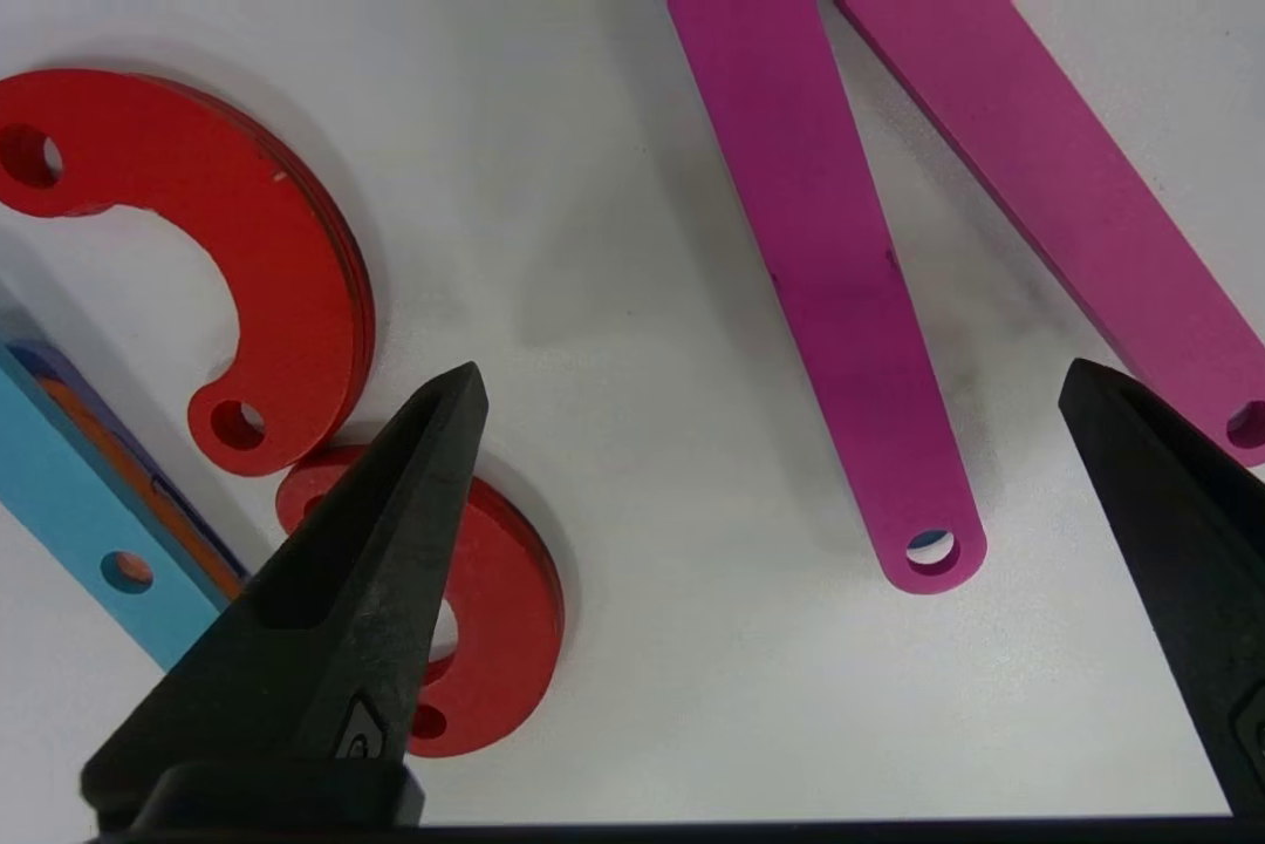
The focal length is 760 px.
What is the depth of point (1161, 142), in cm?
12.1
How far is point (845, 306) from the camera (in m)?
0.122
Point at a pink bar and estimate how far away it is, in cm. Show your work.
Pixel: (752, 39)
Endpoints: (781, 304), (897, 264)
Apparent span = sqrt((897 - 781)**2 + (304 - 264)**2) = 123 px
Physical span ~ 1.9 cm
Depth = focal length * physical span / apparent span = 760 * 1.9 / 123 = 11.7 cm
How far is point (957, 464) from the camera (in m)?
0.132
